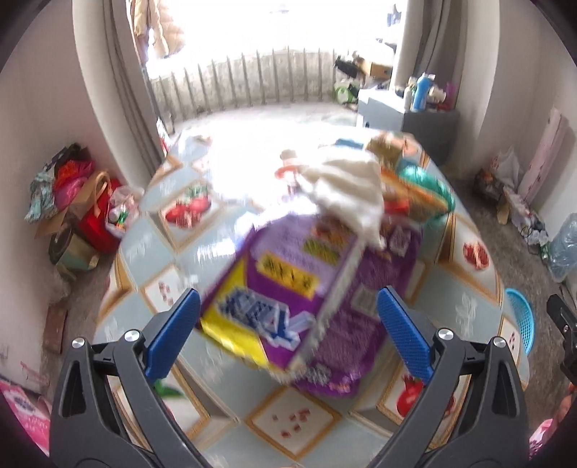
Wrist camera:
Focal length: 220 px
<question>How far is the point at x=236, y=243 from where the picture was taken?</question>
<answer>310 millimeters.</answer>
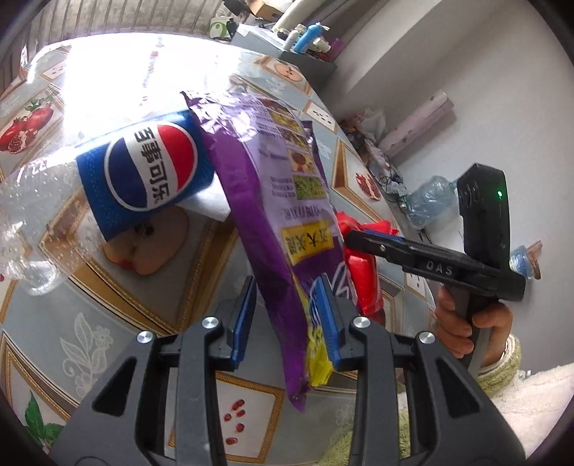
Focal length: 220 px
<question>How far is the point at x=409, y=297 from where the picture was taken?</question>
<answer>247 millimeters.</answer>
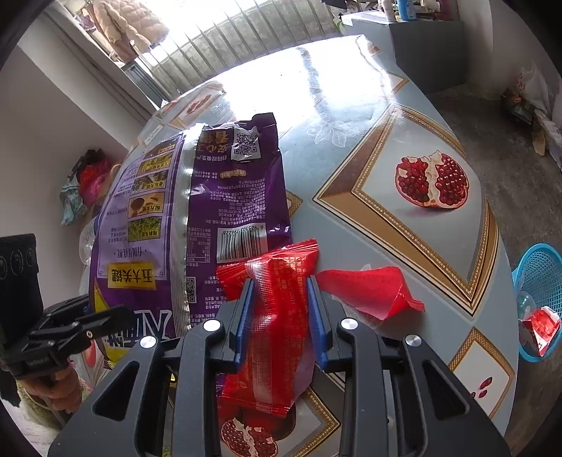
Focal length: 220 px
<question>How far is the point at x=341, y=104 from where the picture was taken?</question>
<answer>199 millimeters.</answer>
